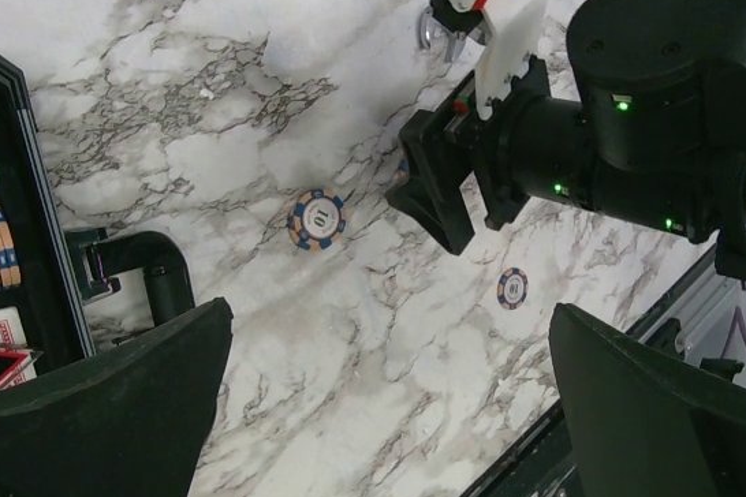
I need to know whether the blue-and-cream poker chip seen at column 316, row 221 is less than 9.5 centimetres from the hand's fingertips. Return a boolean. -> False
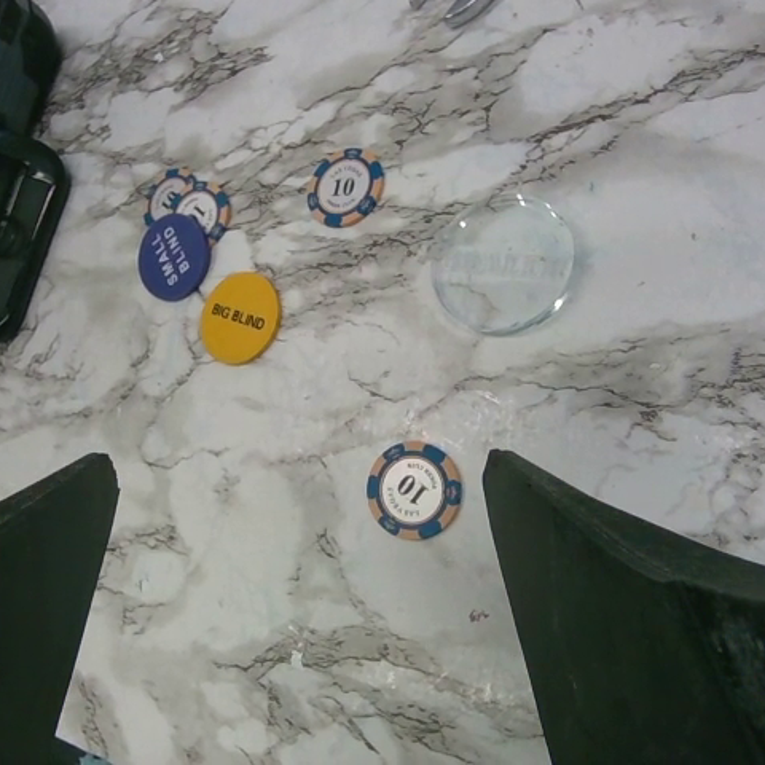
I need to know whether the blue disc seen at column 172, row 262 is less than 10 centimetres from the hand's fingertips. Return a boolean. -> False
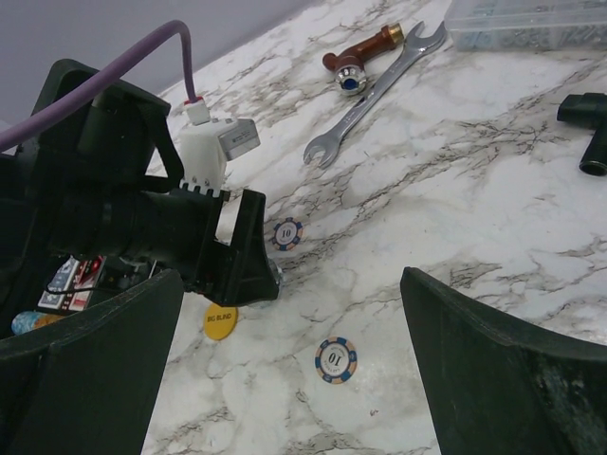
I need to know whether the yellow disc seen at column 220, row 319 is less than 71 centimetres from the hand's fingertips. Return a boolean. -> True
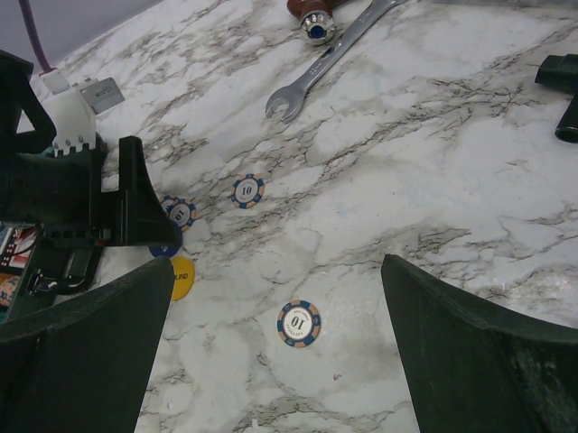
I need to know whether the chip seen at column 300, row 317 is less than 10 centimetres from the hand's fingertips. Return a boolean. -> False
